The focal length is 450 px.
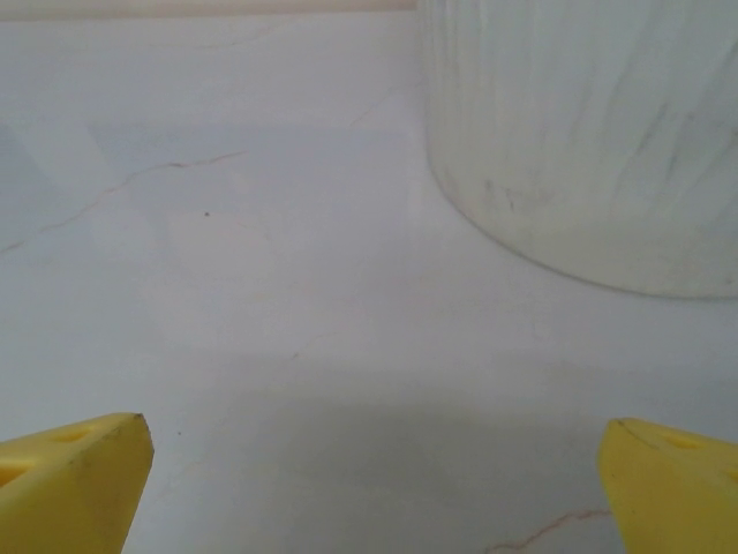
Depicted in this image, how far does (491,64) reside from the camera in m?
0.152

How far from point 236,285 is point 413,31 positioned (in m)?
0.271

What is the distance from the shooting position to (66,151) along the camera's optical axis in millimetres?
297

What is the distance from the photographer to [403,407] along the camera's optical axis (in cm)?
16.3

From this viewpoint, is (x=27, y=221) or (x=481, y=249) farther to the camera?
(x=27, y=221)

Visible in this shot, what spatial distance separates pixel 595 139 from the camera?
14.3 cm

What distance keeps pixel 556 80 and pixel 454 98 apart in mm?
50

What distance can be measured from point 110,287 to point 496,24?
0.649 feet

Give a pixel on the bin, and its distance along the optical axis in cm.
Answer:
(588, 127), 14.1 cm

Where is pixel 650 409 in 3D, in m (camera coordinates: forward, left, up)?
(0.154, -0.098, -0.045)

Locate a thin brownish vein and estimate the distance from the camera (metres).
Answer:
(127, 184), 0.267 metres

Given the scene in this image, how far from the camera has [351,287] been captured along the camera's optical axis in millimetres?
200

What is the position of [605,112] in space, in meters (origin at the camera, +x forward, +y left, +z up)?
(0.135, -0.072, 0.049)

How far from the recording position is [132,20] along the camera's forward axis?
0.441 m

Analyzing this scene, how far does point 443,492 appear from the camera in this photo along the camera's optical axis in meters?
0.144

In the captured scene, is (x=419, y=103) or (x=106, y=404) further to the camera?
(x=419, y=103)

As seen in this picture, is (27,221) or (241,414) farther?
(27,221)

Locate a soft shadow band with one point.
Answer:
(382,404)

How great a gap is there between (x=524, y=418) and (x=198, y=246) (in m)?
0.168

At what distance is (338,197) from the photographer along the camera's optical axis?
0.790ft
